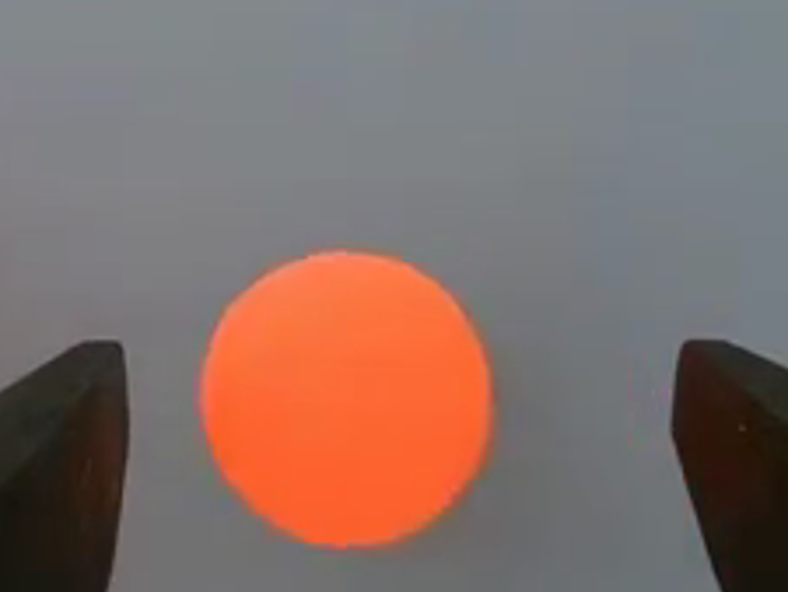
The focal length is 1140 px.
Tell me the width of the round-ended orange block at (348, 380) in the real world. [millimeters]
29 millimeters.
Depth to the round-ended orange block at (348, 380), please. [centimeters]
11.4 centimeters.
